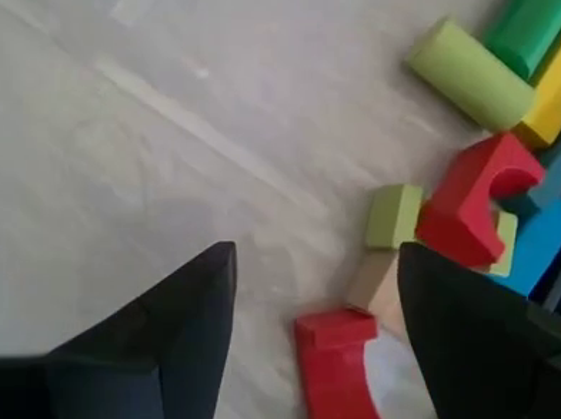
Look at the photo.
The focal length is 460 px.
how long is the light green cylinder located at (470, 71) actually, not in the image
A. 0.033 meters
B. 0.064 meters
B
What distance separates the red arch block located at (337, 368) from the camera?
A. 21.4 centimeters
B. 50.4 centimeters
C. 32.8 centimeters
A
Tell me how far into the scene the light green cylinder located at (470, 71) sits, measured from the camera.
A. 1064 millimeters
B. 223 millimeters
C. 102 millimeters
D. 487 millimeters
B
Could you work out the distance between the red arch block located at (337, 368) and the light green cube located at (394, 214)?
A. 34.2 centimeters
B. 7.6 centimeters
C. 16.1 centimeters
B
